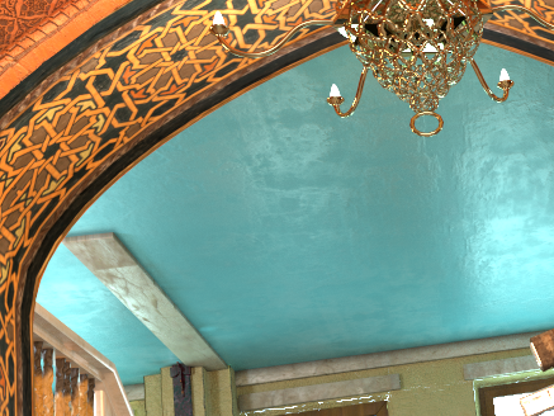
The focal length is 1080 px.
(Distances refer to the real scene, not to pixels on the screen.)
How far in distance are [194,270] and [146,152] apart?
3.55 meters

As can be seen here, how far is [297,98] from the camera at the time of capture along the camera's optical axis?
6.85 meters

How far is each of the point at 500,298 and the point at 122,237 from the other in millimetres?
3837

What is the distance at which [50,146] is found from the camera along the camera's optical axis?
5.36 meters

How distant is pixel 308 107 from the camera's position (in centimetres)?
695

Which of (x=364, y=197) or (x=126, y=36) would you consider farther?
(x=364, y=197)

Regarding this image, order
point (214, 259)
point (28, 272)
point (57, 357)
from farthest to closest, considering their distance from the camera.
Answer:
point (214, 259)
point (57, 357)
point (28, 272)

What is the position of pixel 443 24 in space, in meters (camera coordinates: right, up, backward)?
(0.53, 0.62, -3.71)

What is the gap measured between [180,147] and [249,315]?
11.4 ft

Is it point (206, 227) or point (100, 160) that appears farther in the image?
point (206, 227)

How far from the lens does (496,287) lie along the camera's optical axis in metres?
10.4

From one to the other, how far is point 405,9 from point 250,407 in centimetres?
911

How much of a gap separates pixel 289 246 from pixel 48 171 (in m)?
3.76

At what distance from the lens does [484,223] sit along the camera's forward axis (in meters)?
8.84

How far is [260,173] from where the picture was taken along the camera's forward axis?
777 cm

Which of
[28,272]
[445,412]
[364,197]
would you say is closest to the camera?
[28,272]

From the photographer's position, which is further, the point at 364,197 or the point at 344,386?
the point at 344,386

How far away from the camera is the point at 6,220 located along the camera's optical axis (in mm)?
5361

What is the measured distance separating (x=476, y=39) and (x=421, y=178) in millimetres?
4398

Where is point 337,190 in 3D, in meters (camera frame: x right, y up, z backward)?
(0.42, 0.13, -8.10)

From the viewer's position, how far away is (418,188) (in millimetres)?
8125

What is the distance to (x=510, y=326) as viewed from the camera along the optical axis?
38.2 ft

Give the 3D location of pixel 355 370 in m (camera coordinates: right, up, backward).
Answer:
(0.83, -1.77, -12.12)
